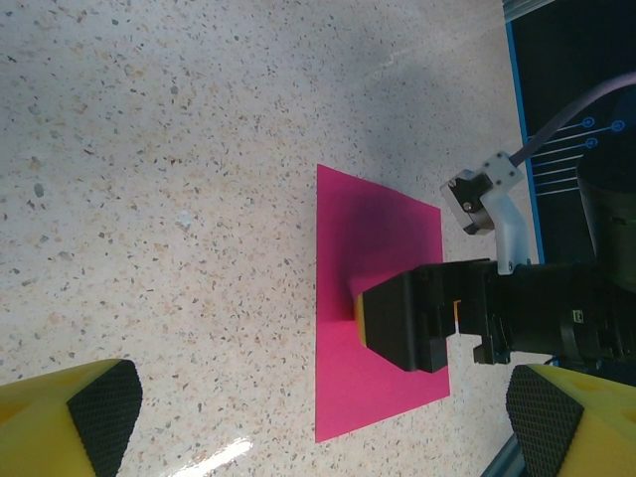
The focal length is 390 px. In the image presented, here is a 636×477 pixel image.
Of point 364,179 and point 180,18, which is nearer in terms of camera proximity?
point 180,18

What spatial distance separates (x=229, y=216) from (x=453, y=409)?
312 mm

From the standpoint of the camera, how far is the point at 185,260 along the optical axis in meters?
0.20

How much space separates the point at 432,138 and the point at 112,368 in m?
0.40

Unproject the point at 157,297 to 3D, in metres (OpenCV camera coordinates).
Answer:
(-0.078, 0.029, 0.187)

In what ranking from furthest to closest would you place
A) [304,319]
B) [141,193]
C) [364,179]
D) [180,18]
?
[364,179] → [304,319] → [180,18] → [141,193]

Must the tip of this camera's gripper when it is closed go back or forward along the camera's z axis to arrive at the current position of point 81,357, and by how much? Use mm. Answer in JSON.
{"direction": "forward", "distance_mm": 68}

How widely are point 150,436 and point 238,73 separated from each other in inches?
8.08

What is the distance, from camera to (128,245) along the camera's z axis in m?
0.18

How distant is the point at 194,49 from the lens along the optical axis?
0.713ft

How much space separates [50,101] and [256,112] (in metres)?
0.11

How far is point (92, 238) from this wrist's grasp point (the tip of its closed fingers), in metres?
0.13

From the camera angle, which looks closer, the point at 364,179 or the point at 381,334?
the point at 381,334

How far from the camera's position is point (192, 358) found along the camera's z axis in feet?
0.64

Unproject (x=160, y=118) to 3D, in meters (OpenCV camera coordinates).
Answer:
(-0.081, -0.061, 0.198)

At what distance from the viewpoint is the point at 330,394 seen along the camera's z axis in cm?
26.4

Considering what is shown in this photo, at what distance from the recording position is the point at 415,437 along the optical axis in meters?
0.33

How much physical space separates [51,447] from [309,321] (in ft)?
0.65

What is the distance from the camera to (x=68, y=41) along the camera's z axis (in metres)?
0.17

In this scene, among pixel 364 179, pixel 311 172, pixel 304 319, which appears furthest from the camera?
pixel 364 179

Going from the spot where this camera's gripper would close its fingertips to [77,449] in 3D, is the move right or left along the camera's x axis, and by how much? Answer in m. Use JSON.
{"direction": "left", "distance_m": 0.046}

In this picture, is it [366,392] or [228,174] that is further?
[366,392]

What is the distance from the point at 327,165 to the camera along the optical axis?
11.40 inches

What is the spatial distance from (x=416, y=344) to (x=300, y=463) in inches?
4.10

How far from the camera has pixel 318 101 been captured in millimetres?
290

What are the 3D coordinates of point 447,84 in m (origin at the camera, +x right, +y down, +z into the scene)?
(0.158, -0.186, 0.467)

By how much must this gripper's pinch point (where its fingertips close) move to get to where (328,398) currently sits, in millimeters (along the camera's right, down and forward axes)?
(6, 75, 170)
